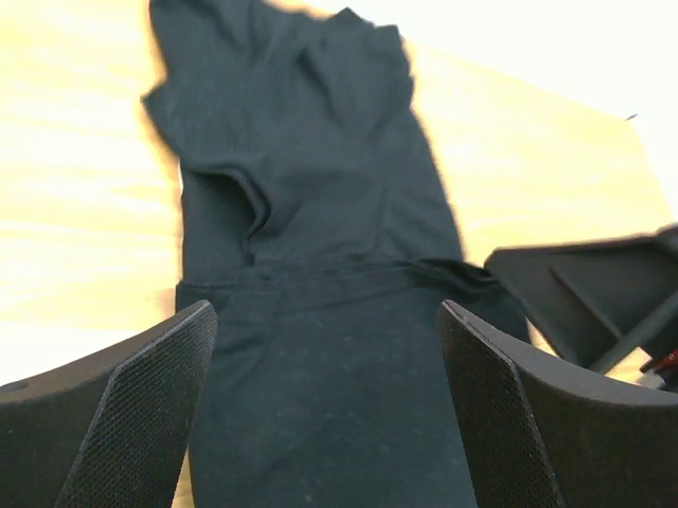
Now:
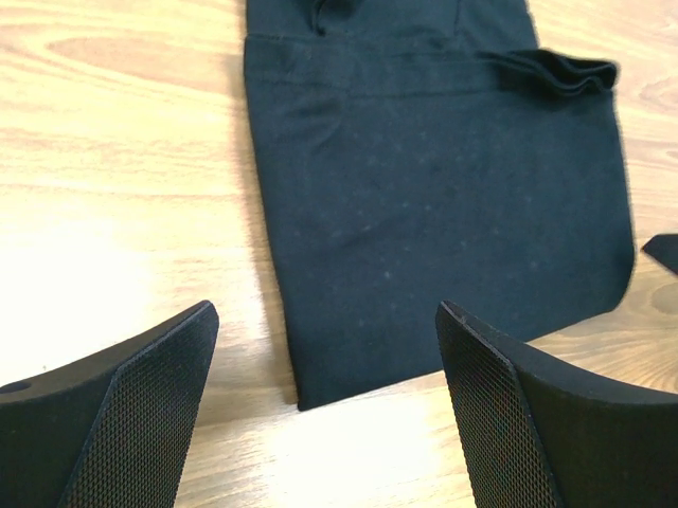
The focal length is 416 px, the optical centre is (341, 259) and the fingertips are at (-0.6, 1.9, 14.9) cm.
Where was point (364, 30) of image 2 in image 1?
[291, 250]
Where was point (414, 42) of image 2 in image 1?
[337, 258]
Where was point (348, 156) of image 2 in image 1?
[274, 375]
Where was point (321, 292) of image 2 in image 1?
out of view
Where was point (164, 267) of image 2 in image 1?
out of view
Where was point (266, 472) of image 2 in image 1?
out of view
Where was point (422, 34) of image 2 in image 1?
[343, 248]
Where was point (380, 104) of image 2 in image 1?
[307, 317]
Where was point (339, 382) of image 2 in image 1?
out of view
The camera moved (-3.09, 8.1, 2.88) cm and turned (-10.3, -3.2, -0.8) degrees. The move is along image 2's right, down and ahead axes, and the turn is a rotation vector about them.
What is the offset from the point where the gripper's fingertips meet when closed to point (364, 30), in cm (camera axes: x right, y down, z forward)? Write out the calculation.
Same point in image 1: (291, 250)
Lens distortion: small
With the camera's turn undone = (291, 250) rotated by (10.3, 3.2, 0.8) degrees = (314, 174)
Parallax in y = 174 - 30 = 144 px
Pixels from centre = 174 - 259 = -85 px
Depth = (focal length * move down - pixels from centre * move ahead) / parallax = (416 * 8.1 - (-85) * 2.88) / 144 = (3369.6 - (-244.8)) / 144 = 3614.4 / 144 = 25.1 cm
Right of the camera ~ 1.4 cm
Down from the camera ~ -14.0 cm
Offset = (right, down, depth) - fingertips = (1.4, -14.0, 25.1) - (-0.6, 1.9, 14.9) = (2.0, -15.9, 10.2) cm
Between the fingers? no
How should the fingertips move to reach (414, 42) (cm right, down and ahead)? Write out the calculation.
Same point in image 1: (337, 258)
Lens distortion: small
With the camera's turn undone = (337, 258) rotated by (10.3, 3.2, 0.8) degrees = (361, 182)
Parallax in y = 182 - 42 = 140 px
Pixels from centre = 182 - 259 = -77 px
Depth = (focal length * move down - pixels from centre * move ahead) / parallax = (416 * 8.1 - (-77) * 2.88) / 140 = (3369.6 - (-221.76)) / 140 = 3591.36 / 140 = 25.7 cm
Right of the camera = (x - centre x) * depth / focal length = (414 - 341) * 25.7 / 416 = 4.5 cm
Down from the camera = (y - centre y) * depth / focal length = (42 - 259) * 25.7 / 416 = -13.4 cm
Offset = (right, down, depth) - fingertips = (4.5, -13.4, 25.7) - (-0.6, 1.9, 14.9) = (5.1, -15.3, 10.8) cm
Between the fingers? no
